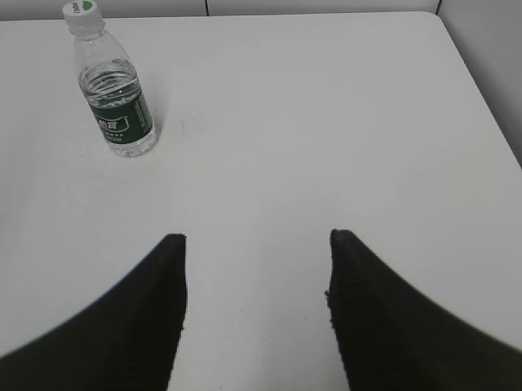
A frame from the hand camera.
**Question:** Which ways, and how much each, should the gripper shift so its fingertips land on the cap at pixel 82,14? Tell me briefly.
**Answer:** Estimate: 13.8cm left, 6.1cm up and 25.8cm forward.

